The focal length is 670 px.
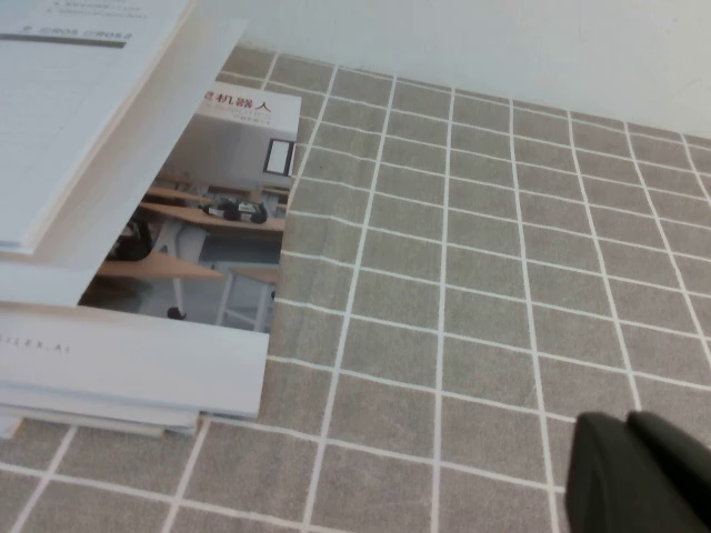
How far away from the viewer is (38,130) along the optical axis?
0.281 m

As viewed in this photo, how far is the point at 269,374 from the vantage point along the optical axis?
30.0 cm

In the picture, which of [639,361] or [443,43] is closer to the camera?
[639,361]

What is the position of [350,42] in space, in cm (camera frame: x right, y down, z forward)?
(-0.2, -18.7, 53.1)

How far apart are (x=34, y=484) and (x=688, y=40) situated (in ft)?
1.675

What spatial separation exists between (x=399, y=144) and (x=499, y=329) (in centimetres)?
17.5

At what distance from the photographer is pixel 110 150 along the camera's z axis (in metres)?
0.312

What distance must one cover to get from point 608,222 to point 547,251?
6.2 centimetres

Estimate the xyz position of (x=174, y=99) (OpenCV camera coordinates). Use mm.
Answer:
(-91, -93, 347)

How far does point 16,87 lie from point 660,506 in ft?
1.026

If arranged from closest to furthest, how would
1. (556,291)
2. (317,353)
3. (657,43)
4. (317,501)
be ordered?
(317,501)
(317,353)
(556,291)
(657,43)

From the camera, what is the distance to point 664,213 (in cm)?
45.9

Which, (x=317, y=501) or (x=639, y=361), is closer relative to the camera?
(x=317, y=501)

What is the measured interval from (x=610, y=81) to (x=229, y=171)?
12.42 inches

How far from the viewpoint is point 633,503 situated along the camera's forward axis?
8.5 centimetres

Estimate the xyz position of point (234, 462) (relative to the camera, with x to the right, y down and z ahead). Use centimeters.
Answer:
(-4.7, 7.2, 26.6)

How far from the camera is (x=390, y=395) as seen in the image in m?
0.304

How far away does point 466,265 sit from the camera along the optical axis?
383mm

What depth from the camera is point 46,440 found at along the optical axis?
260mm

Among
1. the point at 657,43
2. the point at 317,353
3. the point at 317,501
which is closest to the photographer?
the point at 317,501

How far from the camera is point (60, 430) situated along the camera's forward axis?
265 millimetres

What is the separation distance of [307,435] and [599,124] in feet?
1.263

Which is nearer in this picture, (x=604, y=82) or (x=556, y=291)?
(x=556, y=291)
